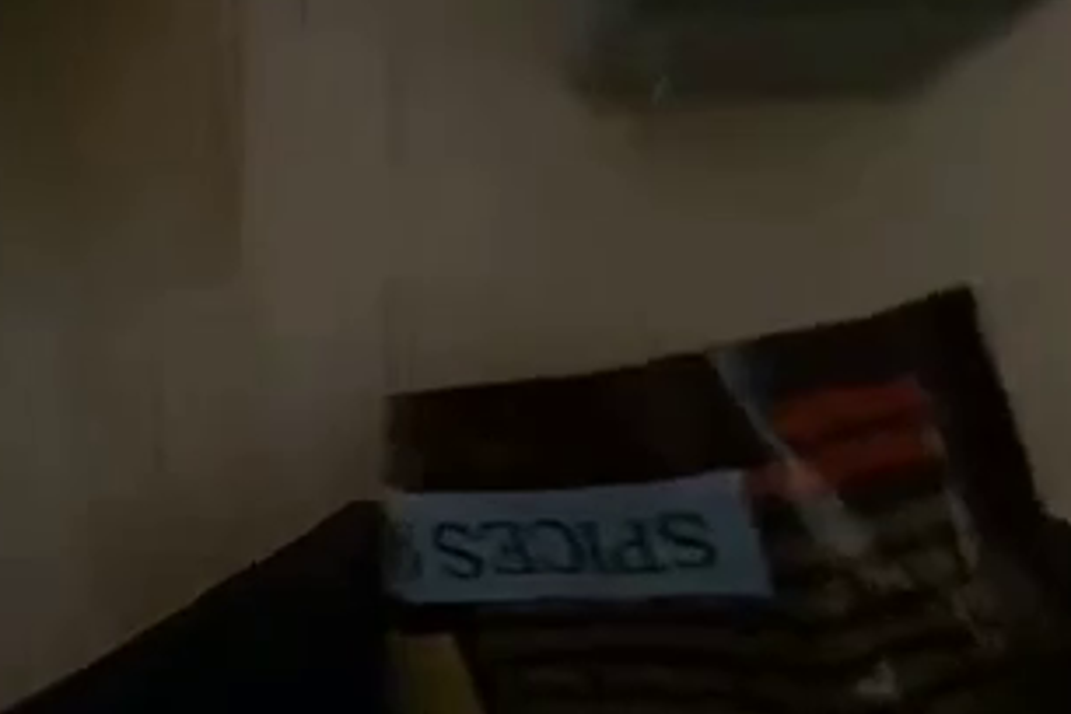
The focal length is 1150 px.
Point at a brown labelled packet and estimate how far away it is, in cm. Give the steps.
Pixel: (736, 642)
Endpoints: (394, 642), (1069, 631)
Apparent size = sqrt((1069 - 394)**2 + (642 - 631)**2) = 675 px
Real size ~ 5.4 cm
Depth = focal length * real size / apparent size = 1150 * 5.4 / 675 = 9.2 cm
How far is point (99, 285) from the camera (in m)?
0.11
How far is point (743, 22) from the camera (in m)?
0.09
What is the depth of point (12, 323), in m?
0.11
